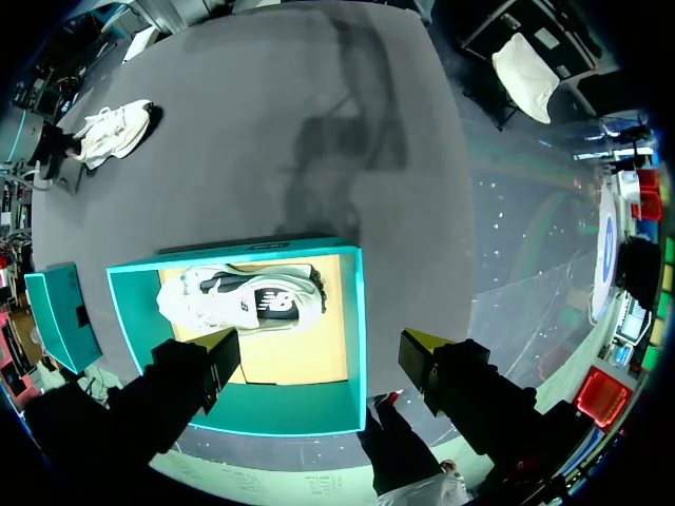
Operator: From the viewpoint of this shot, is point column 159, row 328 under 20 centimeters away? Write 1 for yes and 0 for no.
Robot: 0
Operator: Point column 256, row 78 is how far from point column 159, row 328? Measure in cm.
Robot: Looks like 51.8 centimeters.
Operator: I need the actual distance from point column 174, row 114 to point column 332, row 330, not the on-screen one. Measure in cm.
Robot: approx 54.1 centimeters
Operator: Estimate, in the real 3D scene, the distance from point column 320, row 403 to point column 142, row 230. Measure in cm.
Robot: About 48.5 centimeters, straight-line.
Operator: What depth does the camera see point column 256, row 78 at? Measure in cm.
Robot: 31.6 centimeters or so.
